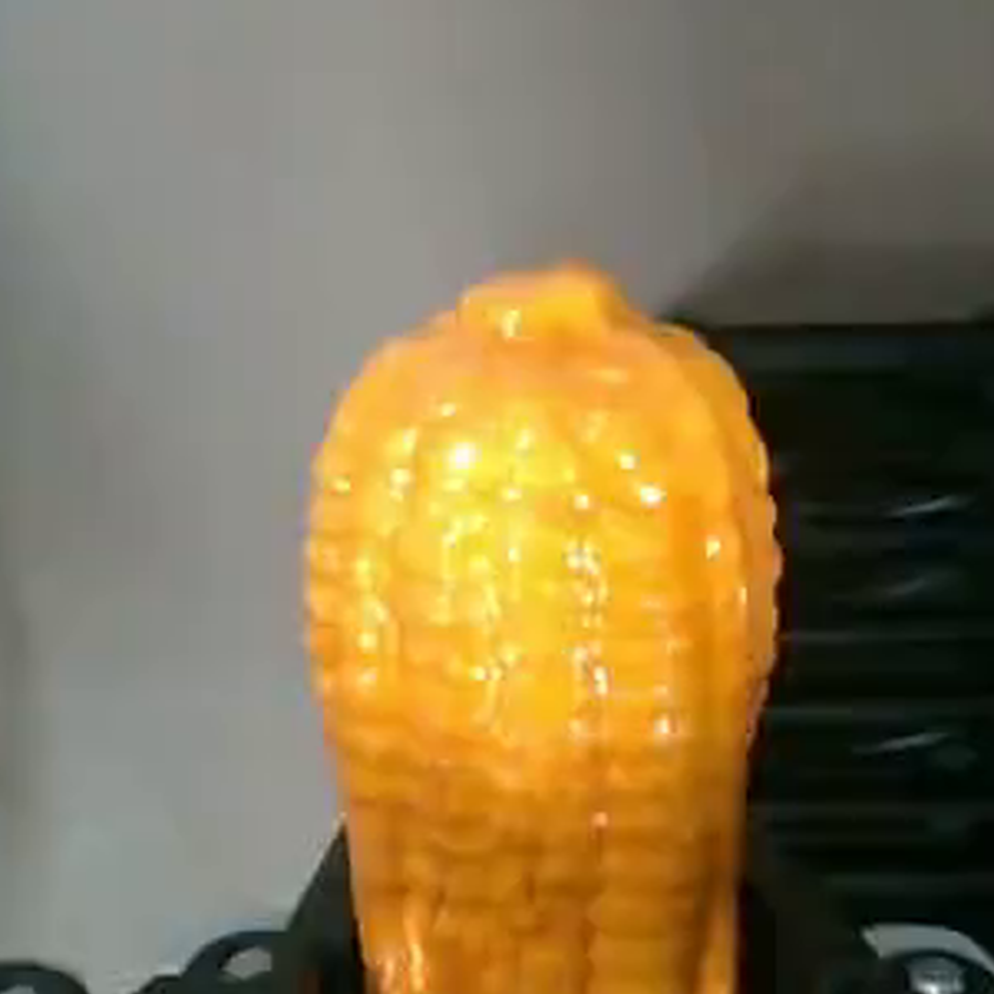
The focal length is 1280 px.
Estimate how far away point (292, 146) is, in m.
0.414
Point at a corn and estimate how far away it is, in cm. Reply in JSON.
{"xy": [543, 579], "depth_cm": 11.0}
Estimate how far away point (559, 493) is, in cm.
11.0
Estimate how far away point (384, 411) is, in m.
0.117
